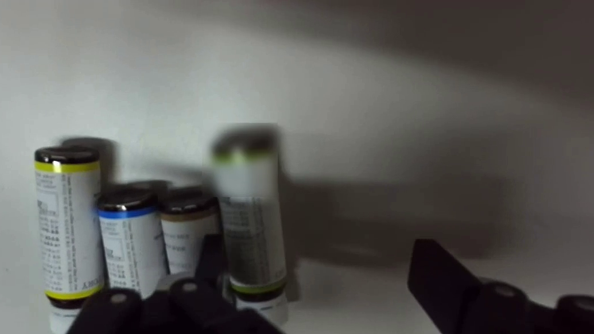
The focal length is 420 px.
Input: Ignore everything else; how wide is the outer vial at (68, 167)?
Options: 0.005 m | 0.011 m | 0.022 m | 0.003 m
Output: 0.022 m
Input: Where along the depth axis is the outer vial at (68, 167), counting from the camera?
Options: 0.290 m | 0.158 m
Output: 0.158 m
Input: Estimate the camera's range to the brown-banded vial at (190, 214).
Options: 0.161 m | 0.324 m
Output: 0.161 m
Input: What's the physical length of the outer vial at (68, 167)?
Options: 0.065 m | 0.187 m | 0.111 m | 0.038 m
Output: 0.065 m
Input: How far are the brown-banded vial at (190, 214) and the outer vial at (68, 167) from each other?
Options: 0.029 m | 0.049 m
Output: 0.049 m
